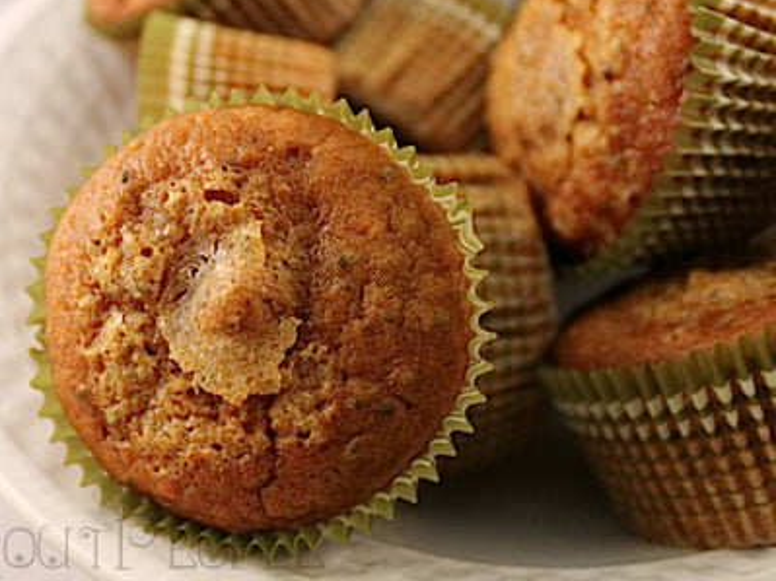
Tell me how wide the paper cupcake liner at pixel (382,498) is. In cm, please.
6.9 centimetres
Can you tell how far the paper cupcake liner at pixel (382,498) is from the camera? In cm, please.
23.8 centimetres
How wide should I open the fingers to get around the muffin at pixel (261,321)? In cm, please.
6.4 centimetres
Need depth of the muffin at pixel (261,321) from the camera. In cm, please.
22.4 centimetres
